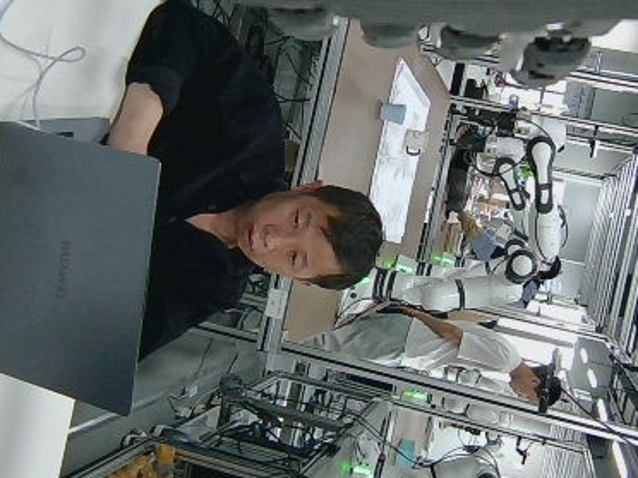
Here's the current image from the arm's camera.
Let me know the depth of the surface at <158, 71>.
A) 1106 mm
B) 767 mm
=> A) 1106 mm
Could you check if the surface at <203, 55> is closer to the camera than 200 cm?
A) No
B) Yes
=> B) Yes
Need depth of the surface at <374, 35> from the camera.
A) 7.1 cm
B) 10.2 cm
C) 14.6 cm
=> C) 14.6 cm
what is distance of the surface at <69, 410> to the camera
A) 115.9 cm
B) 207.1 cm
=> A) 115.9 cm
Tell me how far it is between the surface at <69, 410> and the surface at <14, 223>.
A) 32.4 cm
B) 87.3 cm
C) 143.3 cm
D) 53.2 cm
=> A) 32.4 cm
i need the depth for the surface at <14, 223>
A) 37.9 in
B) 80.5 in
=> A) 37.9 in
